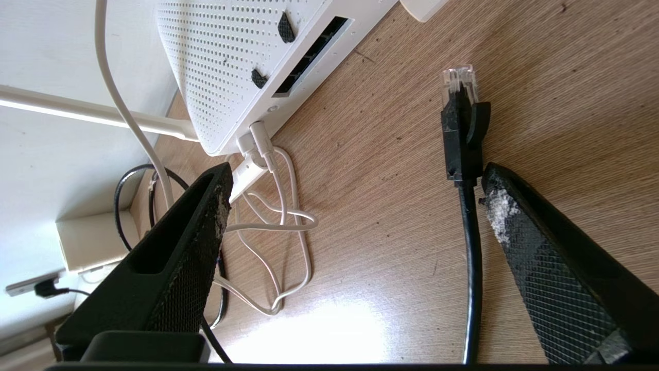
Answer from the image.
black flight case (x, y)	not in this picture
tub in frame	false
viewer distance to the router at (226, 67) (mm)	177
